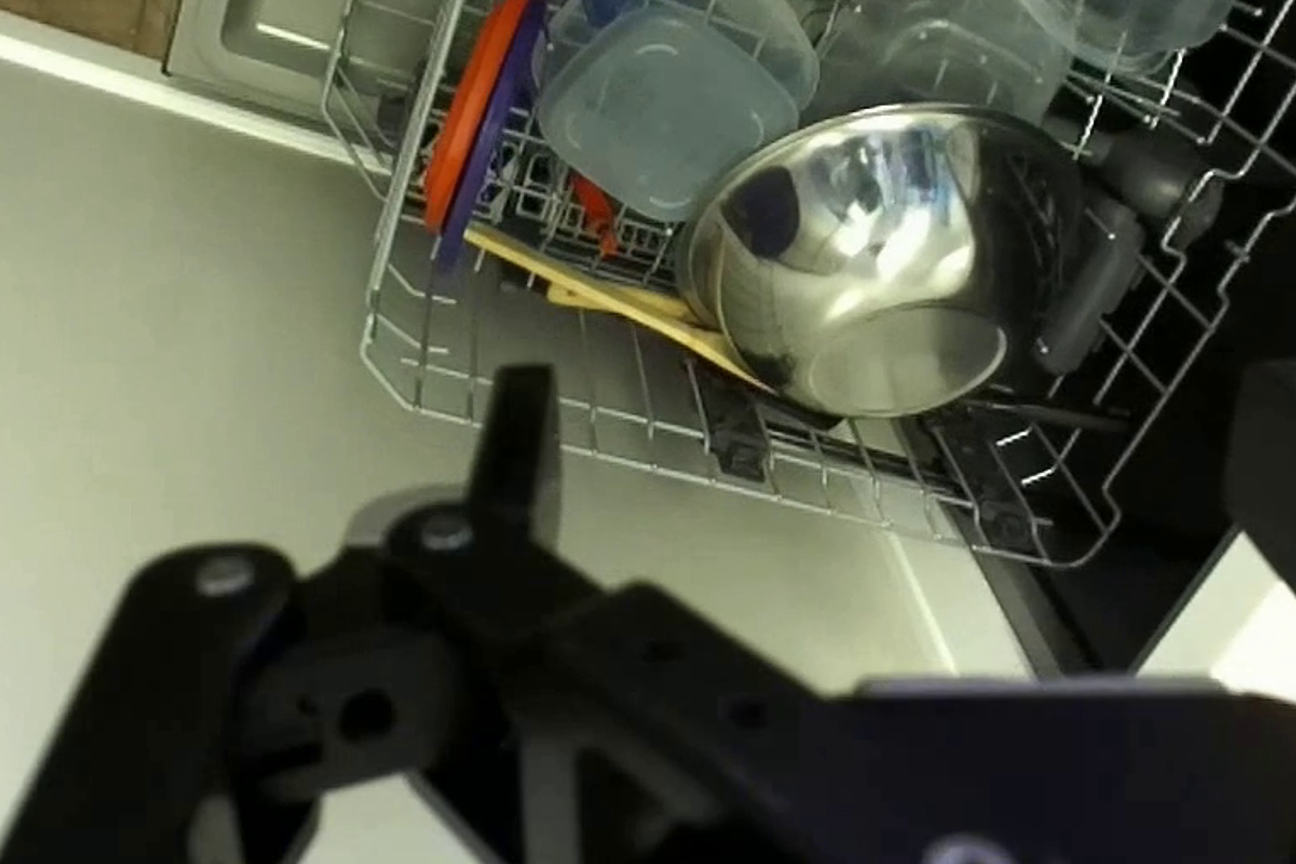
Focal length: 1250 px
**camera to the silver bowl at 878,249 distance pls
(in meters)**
0.824 m

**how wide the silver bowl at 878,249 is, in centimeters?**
27.5 cm

